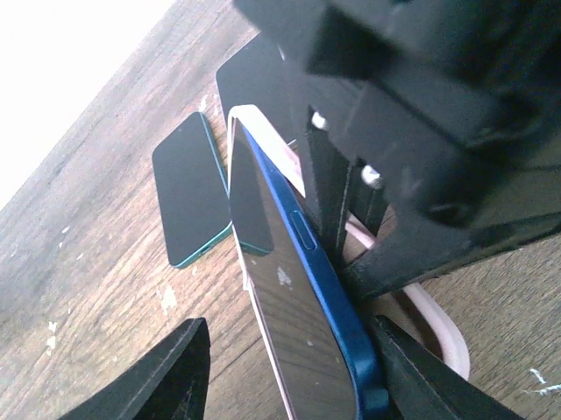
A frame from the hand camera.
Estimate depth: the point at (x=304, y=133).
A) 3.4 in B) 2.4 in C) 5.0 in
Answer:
A
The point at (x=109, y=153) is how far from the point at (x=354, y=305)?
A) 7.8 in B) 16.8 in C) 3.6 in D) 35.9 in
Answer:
B
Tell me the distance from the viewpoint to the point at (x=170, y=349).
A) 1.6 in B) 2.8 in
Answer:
B
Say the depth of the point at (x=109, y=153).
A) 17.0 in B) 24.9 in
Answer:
A
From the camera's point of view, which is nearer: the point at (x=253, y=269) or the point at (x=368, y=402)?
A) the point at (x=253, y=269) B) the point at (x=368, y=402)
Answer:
B
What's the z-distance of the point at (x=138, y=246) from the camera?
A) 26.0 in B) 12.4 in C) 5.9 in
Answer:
B
